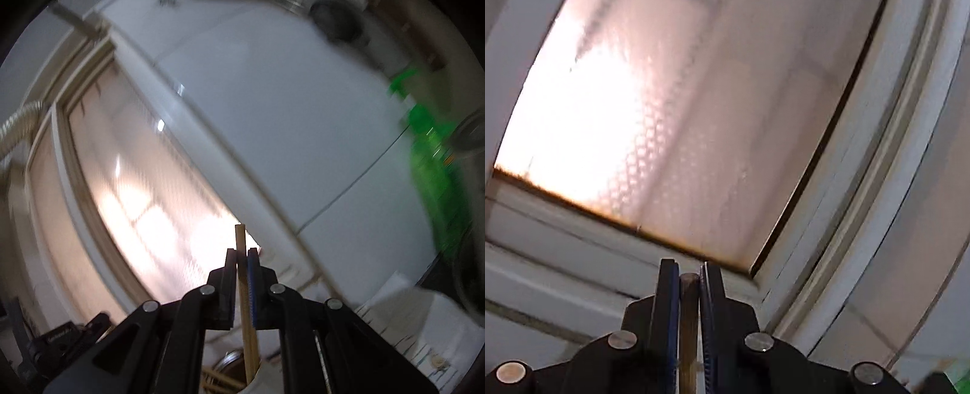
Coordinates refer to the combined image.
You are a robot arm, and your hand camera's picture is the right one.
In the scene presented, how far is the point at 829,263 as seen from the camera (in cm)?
37.9

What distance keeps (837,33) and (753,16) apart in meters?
0.106

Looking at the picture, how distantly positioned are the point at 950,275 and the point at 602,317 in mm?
313

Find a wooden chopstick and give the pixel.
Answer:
[687,373]

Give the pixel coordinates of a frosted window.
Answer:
(657, 22)

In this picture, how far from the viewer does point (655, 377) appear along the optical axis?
0.071 m

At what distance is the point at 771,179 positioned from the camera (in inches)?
15.76

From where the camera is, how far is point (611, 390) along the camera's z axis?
0.063 m

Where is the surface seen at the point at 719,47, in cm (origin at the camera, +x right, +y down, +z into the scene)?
(-0.6, -15.0, 34.2)

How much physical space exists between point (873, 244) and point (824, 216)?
0.221 ft

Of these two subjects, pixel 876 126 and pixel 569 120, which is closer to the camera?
pixel 569 120

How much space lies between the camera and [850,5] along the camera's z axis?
368mm

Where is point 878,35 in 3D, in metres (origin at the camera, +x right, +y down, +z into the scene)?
(0.187, -0.190, 0.373)

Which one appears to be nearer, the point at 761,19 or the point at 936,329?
the point at 936,329

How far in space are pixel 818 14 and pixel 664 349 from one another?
1.283ft

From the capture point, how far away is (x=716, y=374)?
75mm

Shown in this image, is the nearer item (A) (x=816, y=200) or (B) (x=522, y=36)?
(B) (x=522, y=36)

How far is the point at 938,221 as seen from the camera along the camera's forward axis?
1.003 ft

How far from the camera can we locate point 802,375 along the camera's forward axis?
0.070 metres
